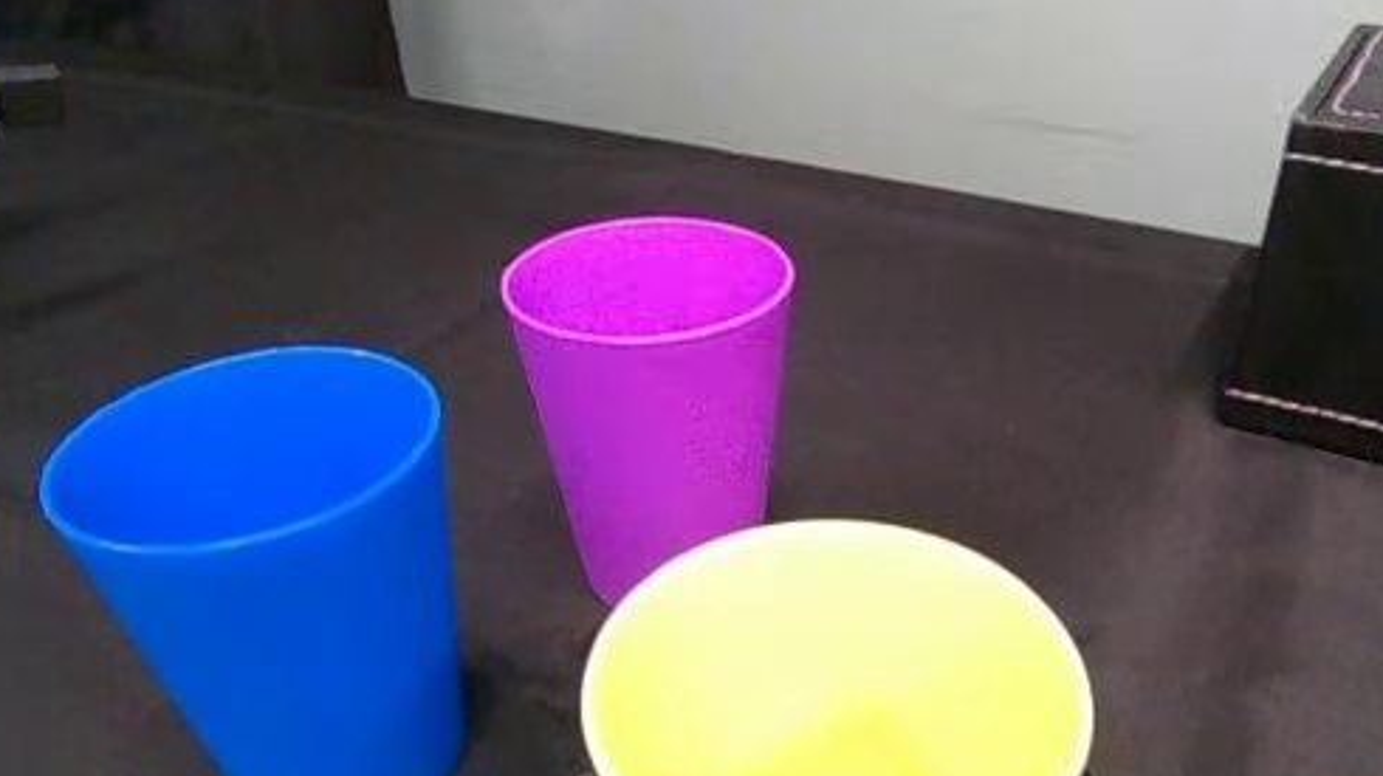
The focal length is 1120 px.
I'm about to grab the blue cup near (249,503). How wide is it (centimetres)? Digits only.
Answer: 5.6
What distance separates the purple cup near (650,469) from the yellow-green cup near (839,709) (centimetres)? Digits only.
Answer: 8.1
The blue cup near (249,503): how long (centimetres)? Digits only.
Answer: 9.1
